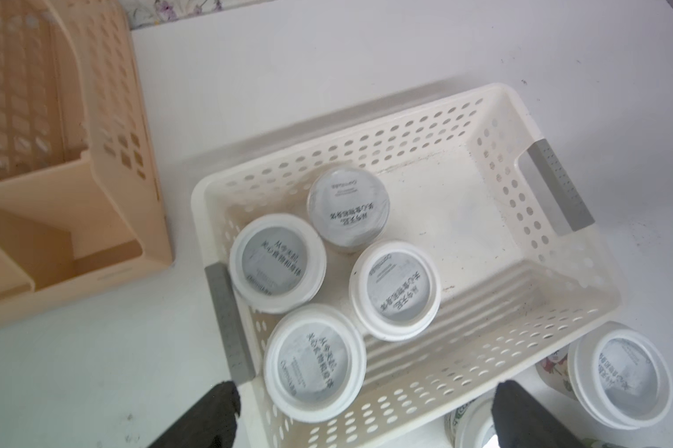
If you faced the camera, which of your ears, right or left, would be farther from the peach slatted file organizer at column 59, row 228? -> left
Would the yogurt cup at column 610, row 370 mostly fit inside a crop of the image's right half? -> yes
